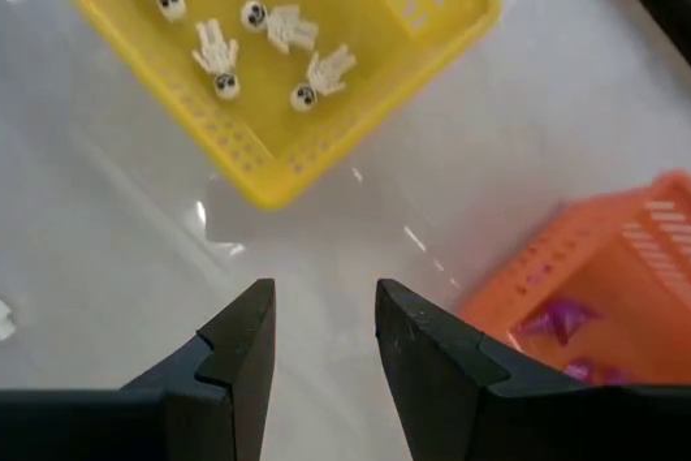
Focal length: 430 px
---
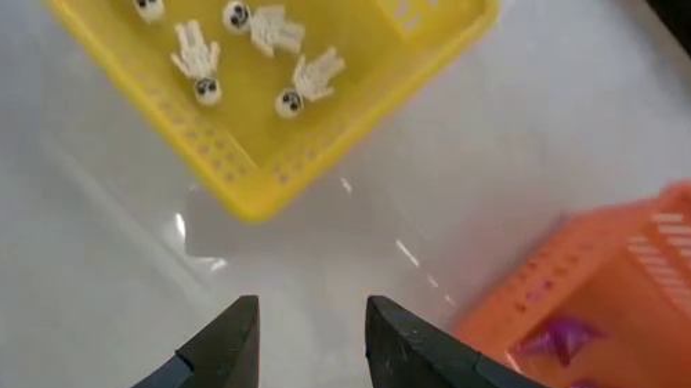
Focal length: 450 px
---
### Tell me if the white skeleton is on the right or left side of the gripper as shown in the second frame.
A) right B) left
B

